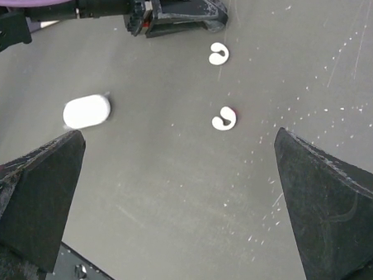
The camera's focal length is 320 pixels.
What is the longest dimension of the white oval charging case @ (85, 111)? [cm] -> approx. 6.9 cm
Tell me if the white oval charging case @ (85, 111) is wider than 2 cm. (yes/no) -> yes
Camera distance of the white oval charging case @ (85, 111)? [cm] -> approx. 42.0 cm
